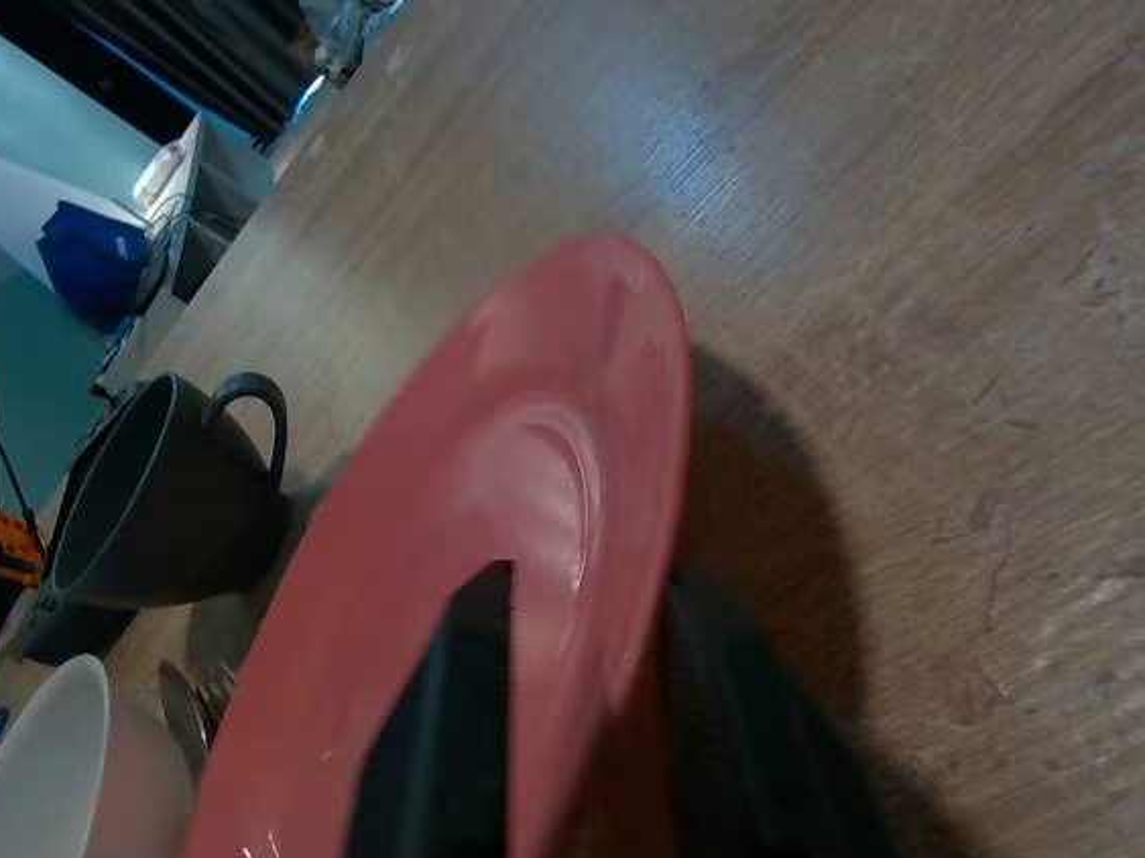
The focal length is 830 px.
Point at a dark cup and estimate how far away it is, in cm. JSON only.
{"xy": [179, 513], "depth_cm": 28.9}
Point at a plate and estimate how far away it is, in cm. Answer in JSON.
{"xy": [531, 448], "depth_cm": 20.1}
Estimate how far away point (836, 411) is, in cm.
14.7
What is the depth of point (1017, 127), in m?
0.149
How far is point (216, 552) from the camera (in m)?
0.304
